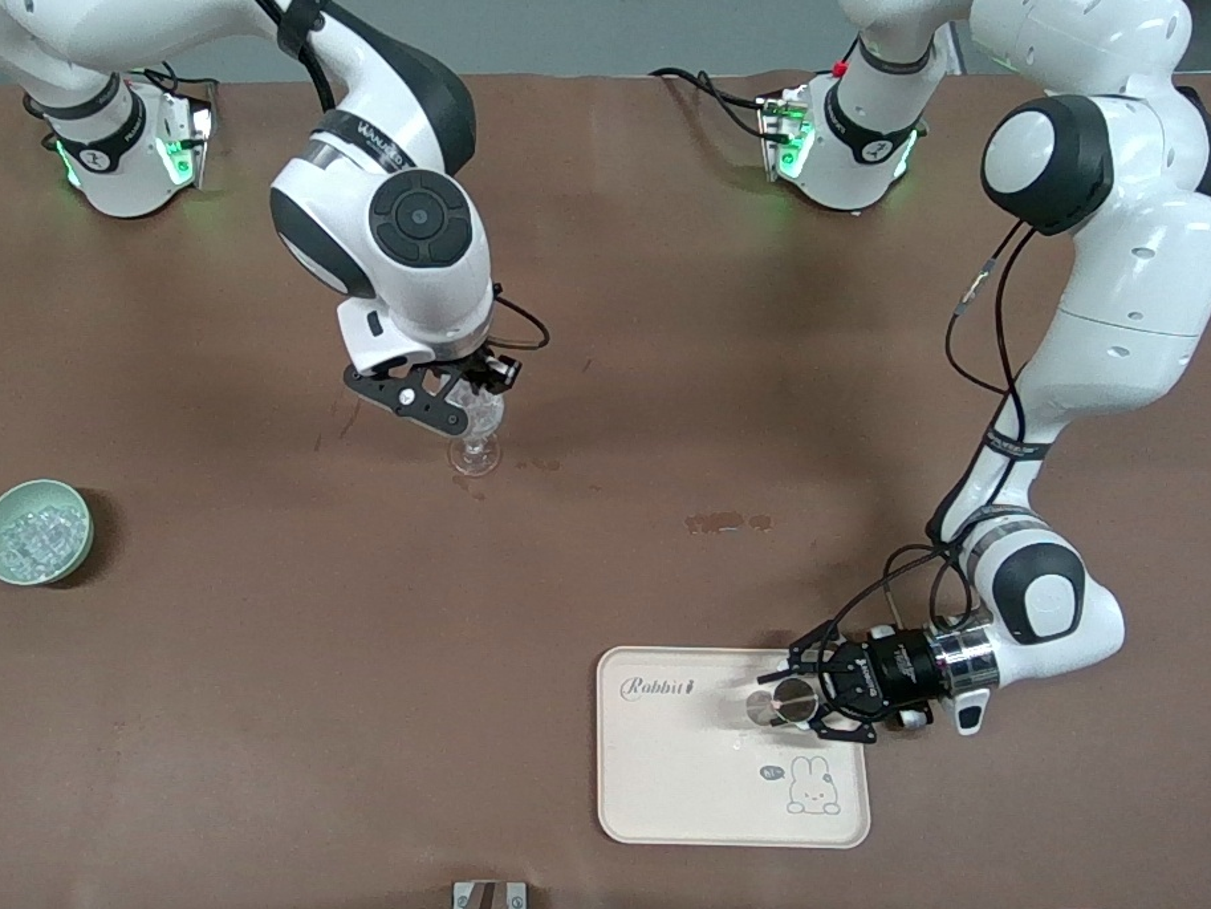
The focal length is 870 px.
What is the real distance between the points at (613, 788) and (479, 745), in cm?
16.1
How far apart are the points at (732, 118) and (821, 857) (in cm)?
103.9
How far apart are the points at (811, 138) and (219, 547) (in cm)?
97.8
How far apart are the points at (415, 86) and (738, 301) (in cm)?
72.1
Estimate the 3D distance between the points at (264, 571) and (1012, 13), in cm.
99.7
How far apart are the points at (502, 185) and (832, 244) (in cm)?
48.5
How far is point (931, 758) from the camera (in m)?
1.005
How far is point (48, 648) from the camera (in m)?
1.075
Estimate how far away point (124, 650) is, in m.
1.071
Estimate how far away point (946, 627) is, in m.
0.915
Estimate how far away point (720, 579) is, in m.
1.086
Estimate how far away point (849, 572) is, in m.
1.087
